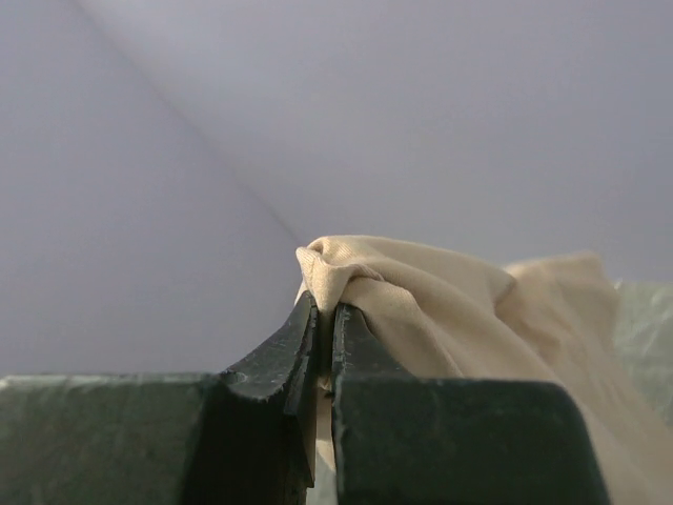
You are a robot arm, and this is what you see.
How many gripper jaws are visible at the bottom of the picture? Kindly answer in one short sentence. Two gripper jaws are visible.
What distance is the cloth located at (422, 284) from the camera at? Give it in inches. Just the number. 5.9
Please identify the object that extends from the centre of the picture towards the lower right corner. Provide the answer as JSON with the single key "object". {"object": "tan cloth"}
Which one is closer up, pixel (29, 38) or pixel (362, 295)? pixel (362, 295)
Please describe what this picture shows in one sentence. The picture shows a dark gripper pinching a fold of tan cloth, with a greyish-green surface behind it and plain, pale greyish-lavender surfaces in the background.
